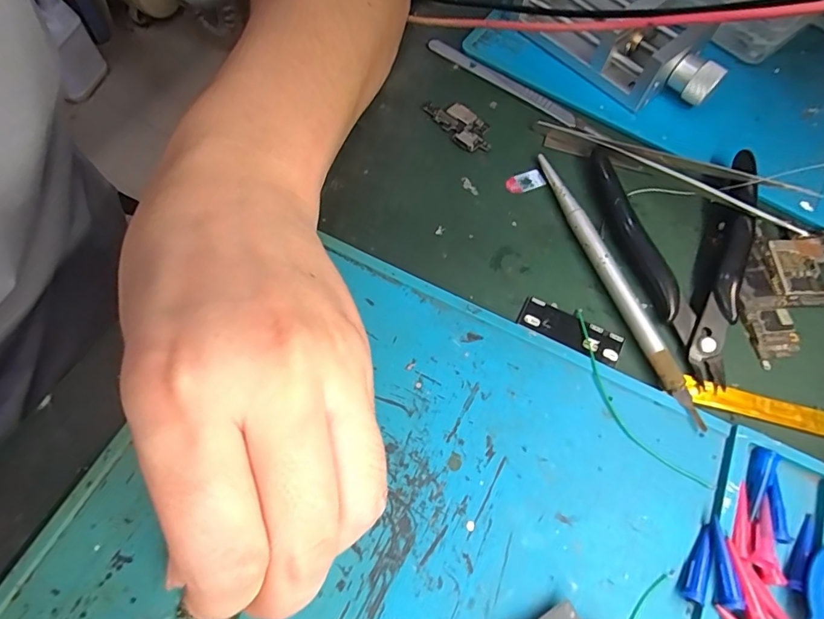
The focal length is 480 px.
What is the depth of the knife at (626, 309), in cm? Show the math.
Edge pixels: (539, 155), (703, 431)
Real size across the view ≈ 14.4 cm
Size in the image = √((703 − 539)² + (431 − 155)²) = 321 px
Distance = focal length × real size / size in the image = 480 × 14.4 / 321 = 21.5 cm
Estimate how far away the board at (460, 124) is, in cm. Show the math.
Edge pixels: (430, 103), (484, 151)
Real size across the view ≈ 3.9 cm
Size in the image = √((484 − 430)² + (151 − 103)²) = 72 px
Distance = focal length × real size / size in the image = 480 × 3.9 / 72 = 26.0 cm
